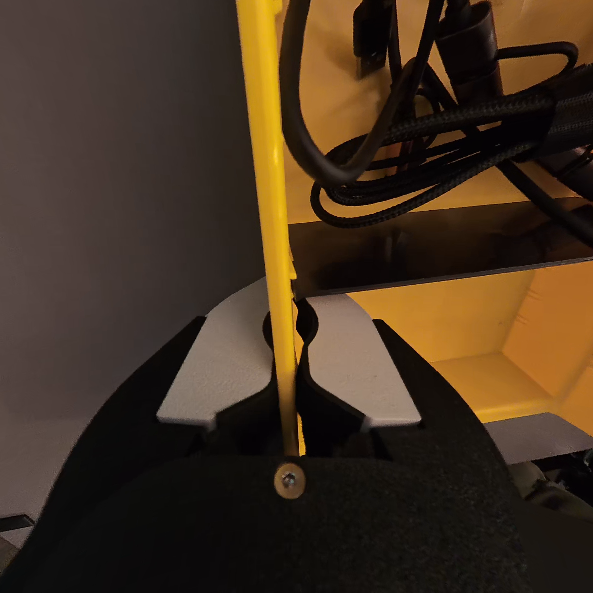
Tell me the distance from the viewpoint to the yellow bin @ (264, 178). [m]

0.058 metres

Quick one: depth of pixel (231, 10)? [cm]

10.7 centimetres

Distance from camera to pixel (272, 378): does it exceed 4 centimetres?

yes

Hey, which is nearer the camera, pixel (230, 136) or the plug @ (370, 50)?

the plug @ (370, 50)

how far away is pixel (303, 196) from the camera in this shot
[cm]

14.5 centimetres

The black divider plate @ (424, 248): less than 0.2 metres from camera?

yes

